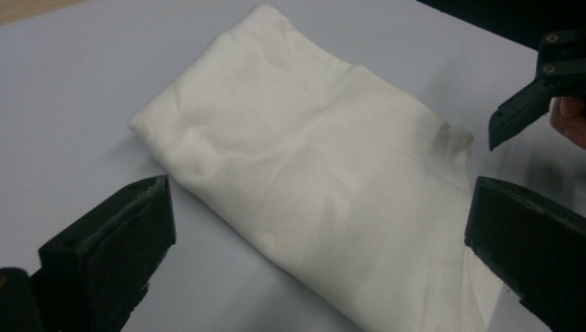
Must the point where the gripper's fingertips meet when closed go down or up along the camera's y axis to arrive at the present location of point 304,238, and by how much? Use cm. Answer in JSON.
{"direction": "down", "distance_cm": 2.8}

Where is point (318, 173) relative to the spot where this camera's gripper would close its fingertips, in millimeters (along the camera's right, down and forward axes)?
(4, -3, 53)

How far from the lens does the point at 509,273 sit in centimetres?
6.9

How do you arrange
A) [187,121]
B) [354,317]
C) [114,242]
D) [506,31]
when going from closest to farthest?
[114,242]
[354,317]
[187,121]
[506,31]

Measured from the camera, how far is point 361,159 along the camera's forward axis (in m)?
0.18

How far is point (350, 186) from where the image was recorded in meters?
0.17

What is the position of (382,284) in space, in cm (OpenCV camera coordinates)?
(4.1, 5.4, 13.7)

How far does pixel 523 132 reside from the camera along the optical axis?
10.16 inches

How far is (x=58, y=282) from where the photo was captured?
0.06m

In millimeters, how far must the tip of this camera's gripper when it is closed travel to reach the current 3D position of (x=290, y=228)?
44

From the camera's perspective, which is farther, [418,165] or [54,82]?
[54,82]

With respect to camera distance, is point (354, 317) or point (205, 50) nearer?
point (354, 317)

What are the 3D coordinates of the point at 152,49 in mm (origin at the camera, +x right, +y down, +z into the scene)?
(-116, -97, 246)

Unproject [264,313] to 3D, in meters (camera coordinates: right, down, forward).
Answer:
(-0.013, 0.069, 0.139)

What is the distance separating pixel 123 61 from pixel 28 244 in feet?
0.49

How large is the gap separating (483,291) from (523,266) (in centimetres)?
11.3

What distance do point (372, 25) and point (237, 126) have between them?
0.794 ft

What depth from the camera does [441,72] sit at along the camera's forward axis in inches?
11.66

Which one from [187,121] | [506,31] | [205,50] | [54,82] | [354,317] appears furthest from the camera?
[506,31]

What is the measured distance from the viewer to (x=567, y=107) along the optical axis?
175mm

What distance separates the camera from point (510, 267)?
68 mm

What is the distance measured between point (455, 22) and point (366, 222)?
348mm

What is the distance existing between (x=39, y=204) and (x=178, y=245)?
0.08 meters

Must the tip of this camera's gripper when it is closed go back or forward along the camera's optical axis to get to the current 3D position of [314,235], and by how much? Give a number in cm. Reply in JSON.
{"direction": "forward", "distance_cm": 3.2}

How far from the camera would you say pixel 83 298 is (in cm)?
5.6

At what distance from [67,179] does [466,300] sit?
21.6 cm

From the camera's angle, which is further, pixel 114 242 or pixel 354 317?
pixel 354 317
